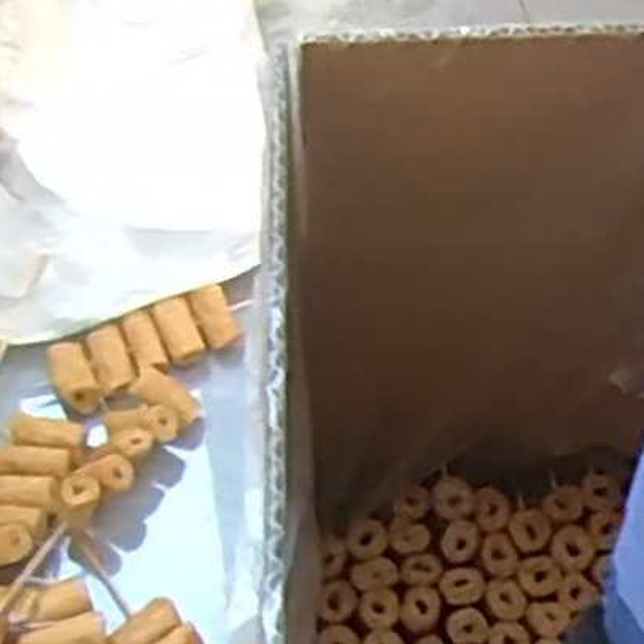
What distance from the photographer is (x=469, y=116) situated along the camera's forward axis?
381mm

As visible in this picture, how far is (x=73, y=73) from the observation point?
27.70 inches

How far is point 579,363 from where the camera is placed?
1.574 ft

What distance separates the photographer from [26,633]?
21.92 inches

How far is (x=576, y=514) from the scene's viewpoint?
557 millimetres

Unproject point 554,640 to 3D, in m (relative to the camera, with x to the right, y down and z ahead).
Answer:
(0.102, 0.139, 0.533)

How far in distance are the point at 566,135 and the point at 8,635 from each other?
0.338 m

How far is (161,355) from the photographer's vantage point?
0.655 metres

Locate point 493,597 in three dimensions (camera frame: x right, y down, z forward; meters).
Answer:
(0.077, 0.122, 0.542)

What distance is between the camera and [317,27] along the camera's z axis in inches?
30.81

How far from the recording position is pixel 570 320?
46.3 cm

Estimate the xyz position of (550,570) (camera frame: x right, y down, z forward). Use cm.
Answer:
(10.3, 11.1, 54.4)

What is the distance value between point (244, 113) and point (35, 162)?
0.137m

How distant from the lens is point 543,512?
0.554 m

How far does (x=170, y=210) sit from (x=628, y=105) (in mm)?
351

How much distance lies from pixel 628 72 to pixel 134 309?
1.188 feet
